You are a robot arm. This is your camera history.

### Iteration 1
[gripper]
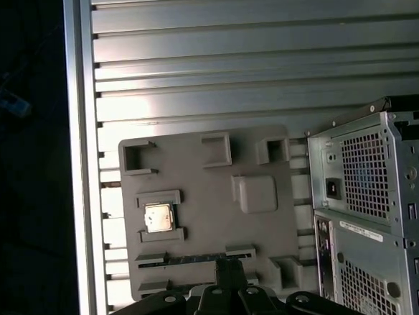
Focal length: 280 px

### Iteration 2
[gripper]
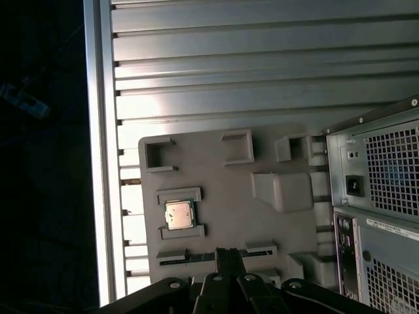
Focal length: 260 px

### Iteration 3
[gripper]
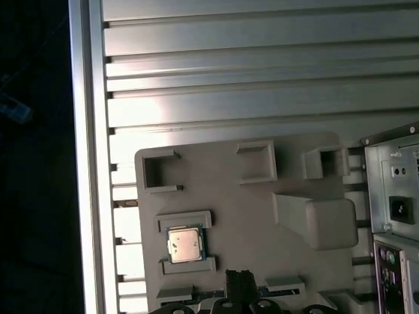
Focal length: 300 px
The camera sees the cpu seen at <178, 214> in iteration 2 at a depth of 31.8 cm.

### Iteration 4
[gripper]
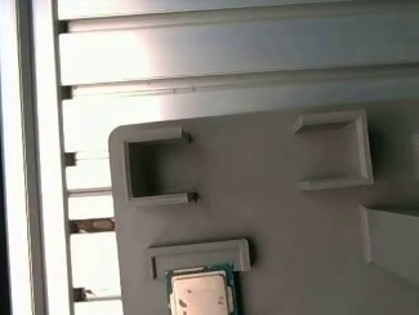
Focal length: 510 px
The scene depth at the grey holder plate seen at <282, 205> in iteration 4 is 29.1 cm.
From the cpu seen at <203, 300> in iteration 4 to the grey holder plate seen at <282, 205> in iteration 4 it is 6.9 cm.
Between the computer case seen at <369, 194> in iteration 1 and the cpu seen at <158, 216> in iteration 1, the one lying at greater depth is the cpu.
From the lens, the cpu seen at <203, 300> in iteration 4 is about 27.9 cm away.
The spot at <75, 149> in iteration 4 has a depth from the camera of 30.8 cm.
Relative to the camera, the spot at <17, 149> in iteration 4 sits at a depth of 30.7 cm.
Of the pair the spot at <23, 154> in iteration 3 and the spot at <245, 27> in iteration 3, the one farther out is the spot at <23, 154> in iteration 3.
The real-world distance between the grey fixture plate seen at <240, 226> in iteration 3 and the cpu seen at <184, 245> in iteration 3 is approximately 6.2 cm.
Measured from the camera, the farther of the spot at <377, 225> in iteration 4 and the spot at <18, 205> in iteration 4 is the spot at <18, 205> in iteration 4.
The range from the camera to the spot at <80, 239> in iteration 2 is 112.9 cm.
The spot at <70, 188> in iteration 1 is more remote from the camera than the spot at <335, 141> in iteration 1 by 83.9 cm.
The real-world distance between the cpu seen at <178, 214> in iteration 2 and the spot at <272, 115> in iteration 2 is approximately 17.8 cm.
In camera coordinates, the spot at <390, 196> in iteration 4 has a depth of 28.8 cm.
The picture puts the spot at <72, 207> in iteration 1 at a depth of 115.6 cm.
